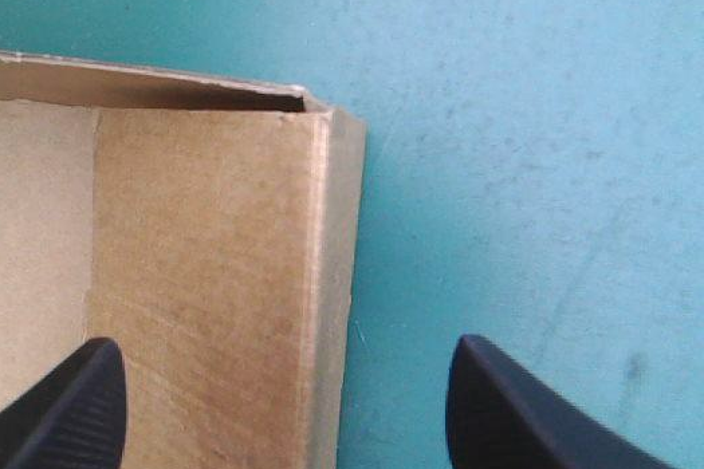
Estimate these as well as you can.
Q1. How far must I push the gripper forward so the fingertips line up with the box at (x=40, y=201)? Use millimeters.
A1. 154 millimeters

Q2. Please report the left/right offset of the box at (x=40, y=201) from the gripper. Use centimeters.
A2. Left 9.7 centimeters

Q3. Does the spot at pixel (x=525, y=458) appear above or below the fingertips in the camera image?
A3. Below

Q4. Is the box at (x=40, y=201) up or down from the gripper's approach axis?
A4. Down

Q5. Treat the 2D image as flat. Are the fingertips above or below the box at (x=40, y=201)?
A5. Below

